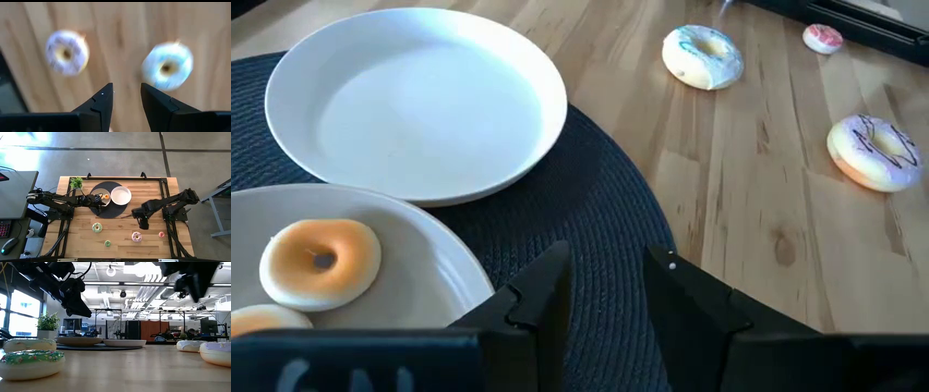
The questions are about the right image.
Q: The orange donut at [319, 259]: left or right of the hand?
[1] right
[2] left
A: 2
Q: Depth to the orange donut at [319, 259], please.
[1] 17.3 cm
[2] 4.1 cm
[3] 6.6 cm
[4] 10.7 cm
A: 1
